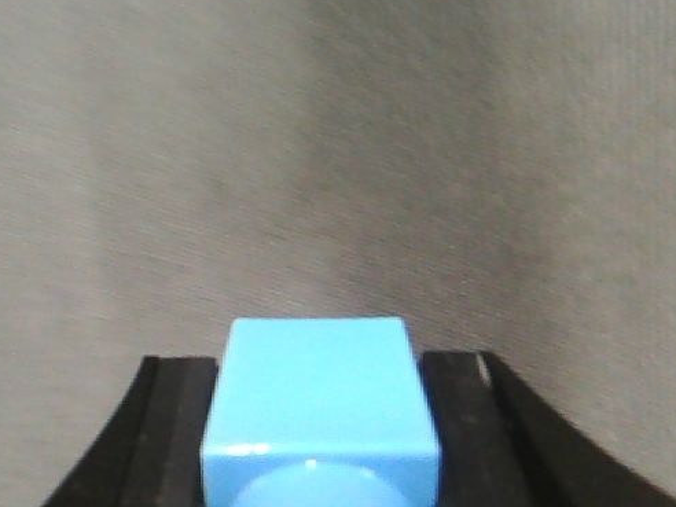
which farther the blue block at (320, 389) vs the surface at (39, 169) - The surface at (39, 169)
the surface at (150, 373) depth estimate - 10.5cm
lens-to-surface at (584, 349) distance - 19.8cm
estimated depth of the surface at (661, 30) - 17.9cm
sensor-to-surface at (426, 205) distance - 19.4cm
